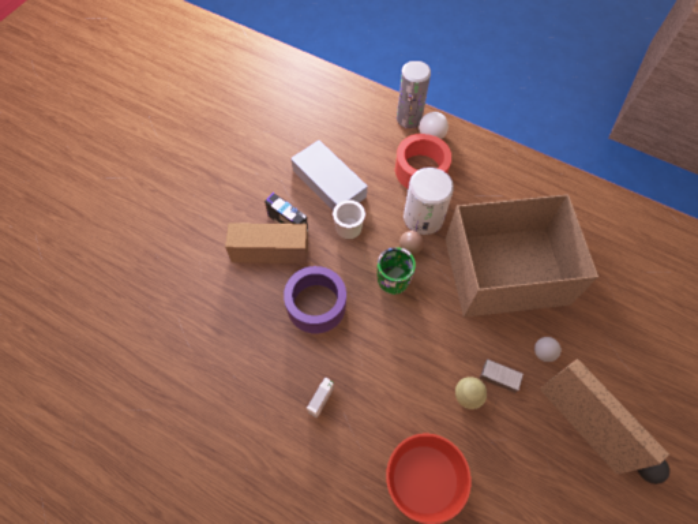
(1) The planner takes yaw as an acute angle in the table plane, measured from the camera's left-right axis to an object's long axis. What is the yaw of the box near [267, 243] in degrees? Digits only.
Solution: 1
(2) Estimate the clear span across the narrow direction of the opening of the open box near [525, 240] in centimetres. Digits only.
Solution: 15
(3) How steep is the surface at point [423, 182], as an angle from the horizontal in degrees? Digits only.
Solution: 0
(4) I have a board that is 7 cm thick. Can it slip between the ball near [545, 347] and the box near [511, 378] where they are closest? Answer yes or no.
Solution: No.
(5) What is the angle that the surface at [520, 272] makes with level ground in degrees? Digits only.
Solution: 0
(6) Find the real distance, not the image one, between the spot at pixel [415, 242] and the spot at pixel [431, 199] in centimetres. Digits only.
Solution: 8
